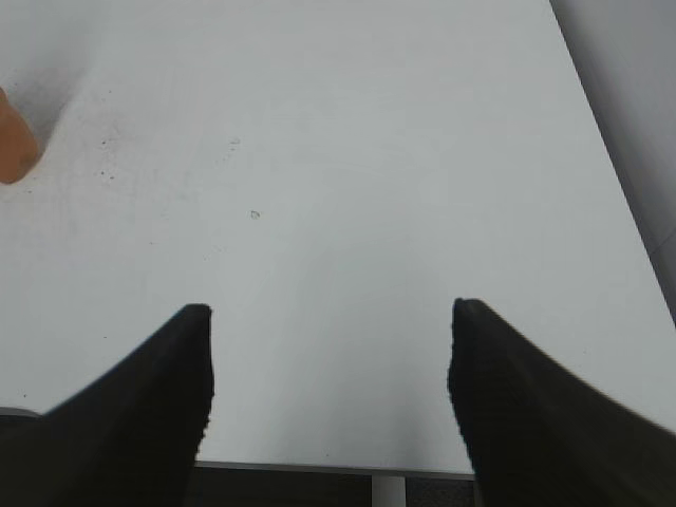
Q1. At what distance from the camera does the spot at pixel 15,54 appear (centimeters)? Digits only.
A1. 51

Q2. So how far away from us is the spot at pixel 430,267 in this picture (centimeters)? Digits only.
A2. 40

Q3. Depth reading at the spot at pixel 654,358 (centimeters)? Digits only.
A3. 37

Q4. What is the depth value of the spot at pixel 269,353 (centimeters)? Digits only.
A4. 35

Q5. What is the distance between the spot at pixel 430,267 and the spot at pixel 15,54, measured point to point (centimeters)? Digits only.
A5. 45

